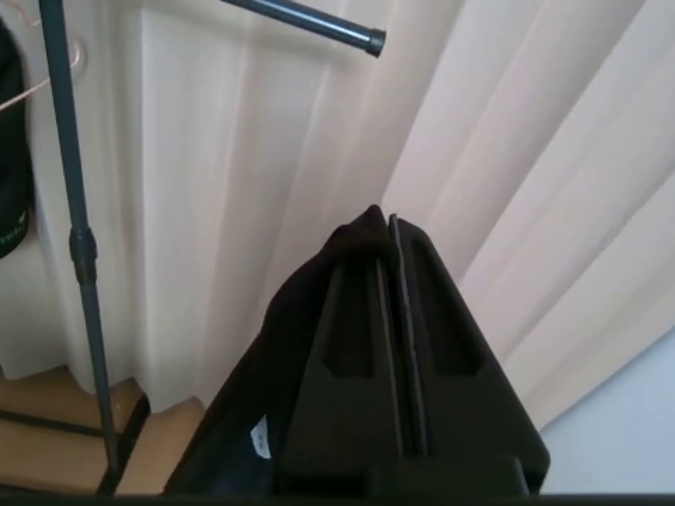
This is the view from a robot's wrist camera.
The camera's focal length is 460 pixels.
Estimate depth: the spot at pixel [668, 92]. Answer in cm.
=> 59.6 cm
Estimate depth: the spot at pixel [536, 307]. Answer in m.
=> 0.875 m
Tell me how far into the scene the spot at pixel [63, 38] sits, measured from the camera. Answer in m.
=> 0.458 m
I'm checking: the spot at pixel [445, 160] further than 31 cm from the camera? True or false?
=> true
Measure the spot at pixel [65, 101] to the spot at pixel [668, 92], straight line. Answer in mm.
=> 743 mm
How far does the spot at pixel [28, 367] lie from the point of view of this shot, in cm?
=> 124.7 cm
